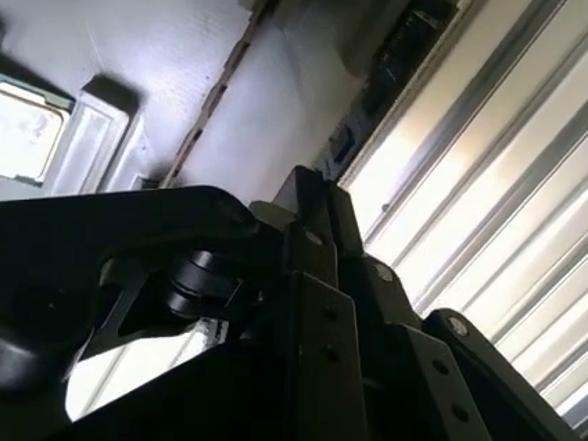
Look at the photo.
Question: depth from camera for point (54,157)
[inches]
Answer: 7.4 in.

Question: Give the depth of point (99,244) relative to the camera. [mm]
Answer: 86 mm.

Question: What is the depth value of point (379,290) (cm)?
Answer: 11.2 cm.

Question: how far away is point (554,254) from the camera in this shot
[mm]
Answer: 224 mm.

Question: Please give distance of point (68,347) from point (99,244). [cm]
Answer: 2.2 cm.

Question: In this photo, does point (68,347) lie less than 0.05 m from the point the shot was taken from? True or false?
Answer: False.

